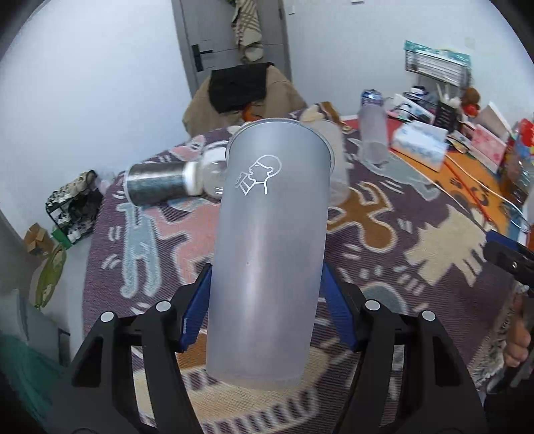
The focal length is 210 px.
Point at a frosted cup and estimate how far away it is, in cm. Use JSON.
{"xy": [271, 234], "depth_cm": 9.9}
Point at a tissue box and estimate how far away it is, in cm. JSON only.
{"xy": [421, 142], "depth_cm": 35.3}
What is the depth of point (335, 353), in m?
0.16
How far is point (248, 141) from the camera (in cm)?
12.6
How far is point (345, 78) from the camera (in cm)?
104.8
